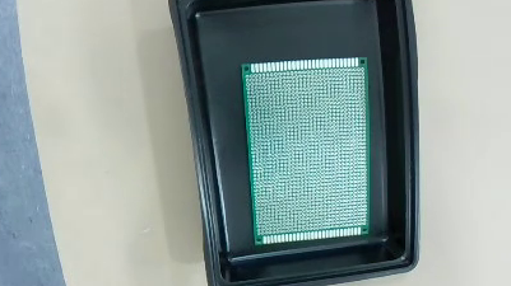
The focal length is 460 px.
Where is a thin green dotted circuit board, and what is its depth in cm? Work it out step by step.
Position in the image: (305, 104)
Opposite edges: (248, 154), (369, 146)
Size in the image = sqrt((369 - 248)^2 + (154 - 146)^2) = 121 px
Physical size ≈ 8.0 cm
Distance = focal length * physical size / size in the image = 460 * 8.0 / 121 = 30.4 cm
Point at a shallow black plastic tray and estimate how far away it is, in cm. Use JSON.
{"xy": [235, 22], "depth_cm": 26.2}
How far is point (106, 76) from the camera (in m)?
0.278
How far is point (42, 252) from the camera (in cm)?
127.5
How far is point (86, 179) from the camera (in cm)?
29.9
